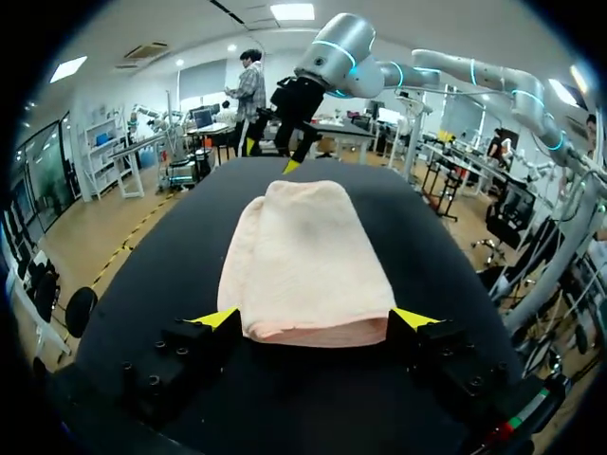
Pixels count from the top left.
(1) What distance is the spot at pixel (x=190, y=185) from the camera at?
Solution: about 2.034 metres
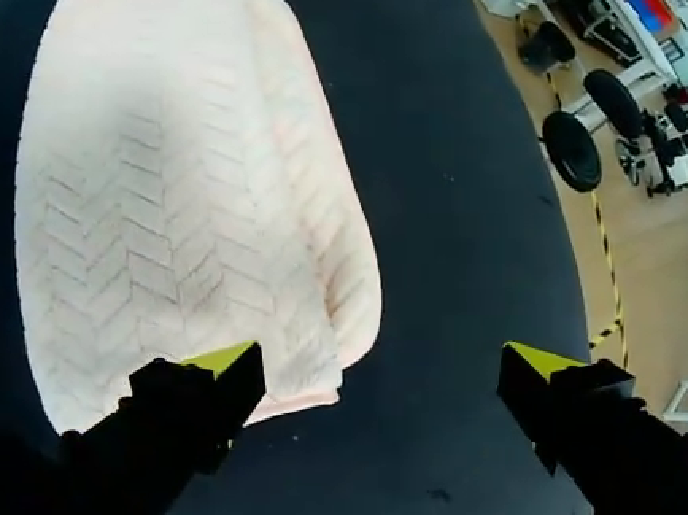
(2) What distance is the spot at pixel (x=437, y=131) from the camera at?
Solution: about 0.244 metres
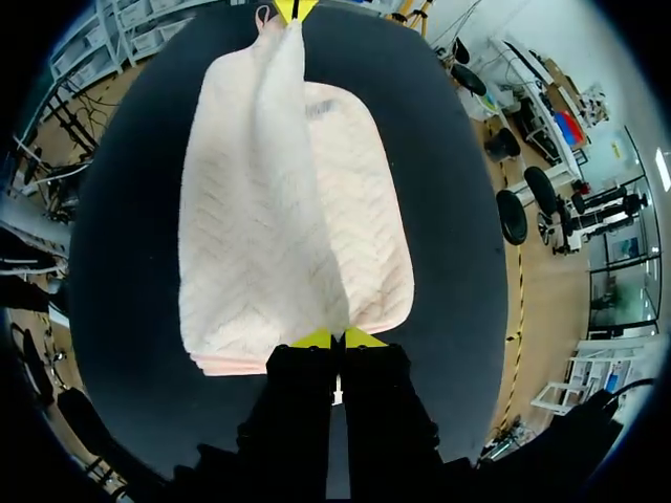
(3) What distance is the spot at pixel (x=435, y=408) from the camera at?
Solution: about 0.214 metres
